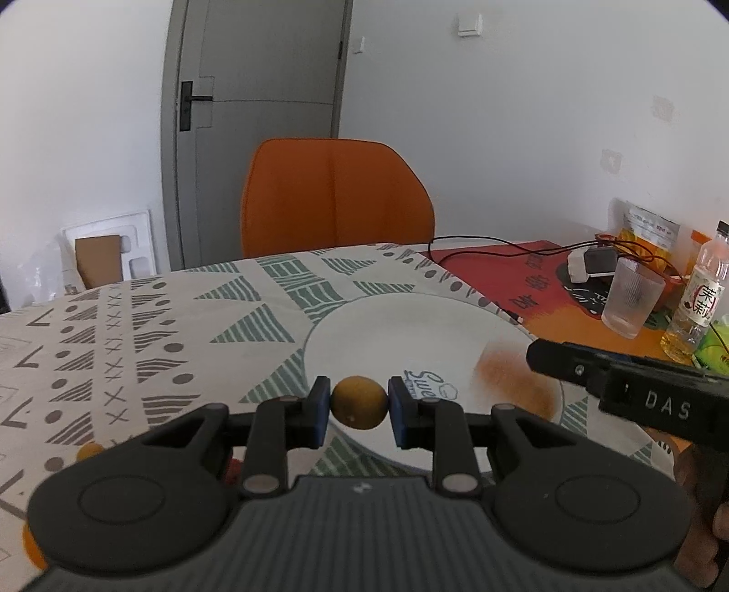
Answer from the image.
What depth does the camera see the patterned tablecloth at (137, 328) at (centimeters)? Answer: around 29.2 centimetres
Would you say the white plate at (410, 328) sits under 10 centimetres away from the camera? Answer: no
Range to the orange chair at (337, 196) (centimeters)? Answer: around 76.7 centimetres
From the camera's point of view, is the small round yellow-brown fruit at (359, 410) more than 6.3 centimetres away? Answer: yes
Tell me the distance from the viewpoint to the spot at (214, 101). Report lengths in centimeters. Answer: around 120.8 centimetres
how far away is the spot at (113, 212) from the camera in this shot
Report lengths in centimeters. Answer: around 119.5 centimetres
